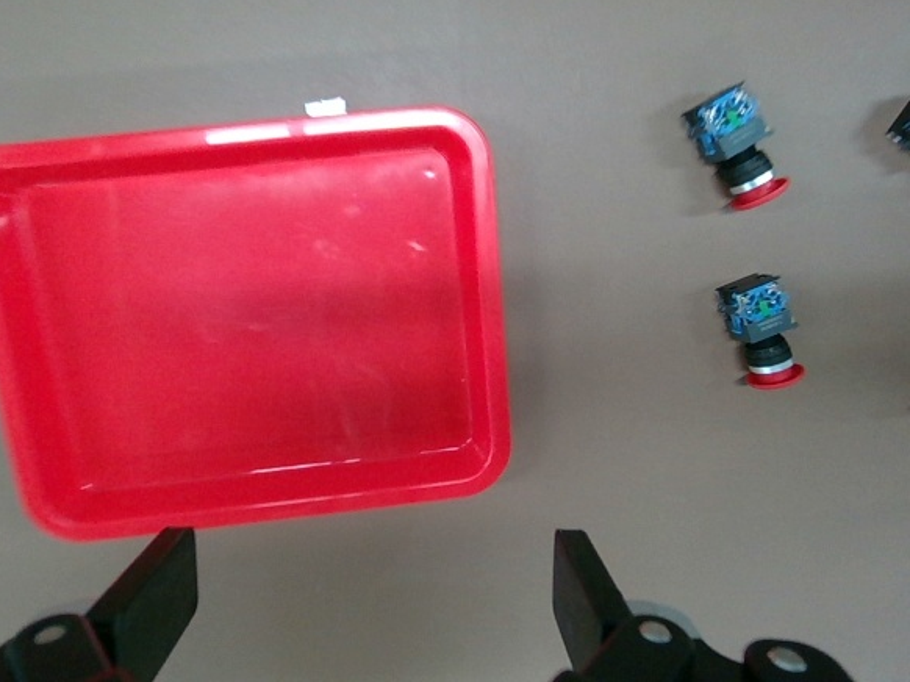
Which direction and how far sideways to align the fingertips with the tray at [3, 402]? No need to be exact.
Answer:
Left 258 millimetres.
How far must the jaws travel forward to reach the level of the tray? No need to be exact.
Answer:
Approx. 227 millimetres.
